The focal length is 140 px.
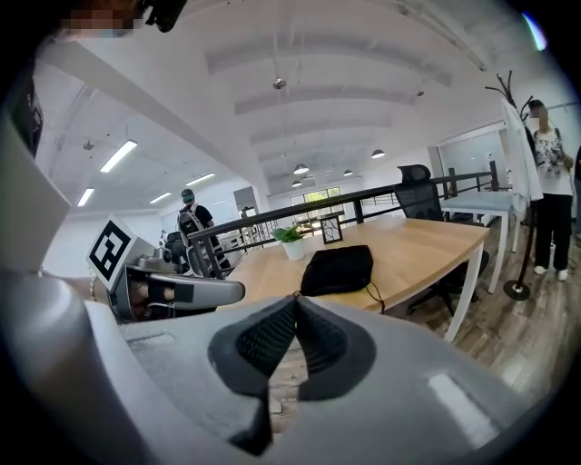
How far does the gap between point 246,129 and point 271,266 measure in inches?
163.04

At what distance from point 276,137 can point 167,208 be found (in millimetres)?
5432

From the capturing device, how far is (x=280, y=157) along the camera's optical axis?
5.15 metres

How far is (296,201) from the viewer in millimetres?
6651

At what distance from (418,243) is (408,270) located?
0.705 ft

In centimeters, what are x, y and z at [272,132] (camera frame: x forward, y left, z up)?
(365.4, 62.2, 294.4)

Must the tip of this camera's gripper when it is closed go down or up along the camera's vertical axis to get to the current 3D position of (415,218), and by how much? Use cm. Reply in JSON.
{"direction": "up", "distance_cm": 13.3}

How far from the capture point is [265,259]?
0.76 metres

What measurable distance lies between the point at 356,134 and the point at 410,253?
230.43 inches

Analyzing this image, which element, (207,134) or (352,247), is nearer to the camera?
(352,247)

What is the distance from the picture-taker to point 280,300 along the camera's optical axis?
0.09 metres

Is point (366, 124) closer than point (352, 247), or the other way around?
point (352, 247)

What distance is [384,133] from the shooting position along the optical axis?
424.4 cm

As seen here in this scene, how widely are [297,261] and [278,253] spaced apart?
0.21m

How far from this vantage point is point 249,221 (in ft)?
3.58

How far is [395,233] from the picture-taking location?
623mm

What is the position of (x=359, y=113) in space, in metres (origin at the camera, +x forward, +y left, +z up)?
(3.318, -2.095, 3.616)

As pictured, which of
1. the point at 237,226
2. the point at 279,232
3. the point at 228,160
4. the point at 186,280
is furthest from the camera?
the point at 228,160

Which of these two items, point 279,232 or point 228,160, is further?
point 228,160

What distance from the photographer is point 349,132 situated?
167.27 inches

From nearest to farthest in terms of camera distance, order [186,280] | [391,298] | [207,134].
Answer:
[186,280] → [391,298] → [207,134]

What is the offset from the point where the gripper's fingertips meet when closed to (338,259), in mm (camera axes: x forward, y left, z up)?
(397, -178, -63)

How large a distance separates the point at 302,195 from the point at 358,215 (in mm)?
5736

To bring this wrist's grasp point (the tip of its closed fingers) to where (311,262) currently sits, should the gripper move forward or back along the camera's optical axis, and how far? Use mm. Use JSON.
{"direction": "forward", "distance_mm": 432}

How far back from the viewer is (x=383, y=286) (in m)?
0.30

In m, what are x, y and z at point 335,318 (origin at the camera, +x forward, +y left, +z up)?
(0.069, -0.024, -0.052)

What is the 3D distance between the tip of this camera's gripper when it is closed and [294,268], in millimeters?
465
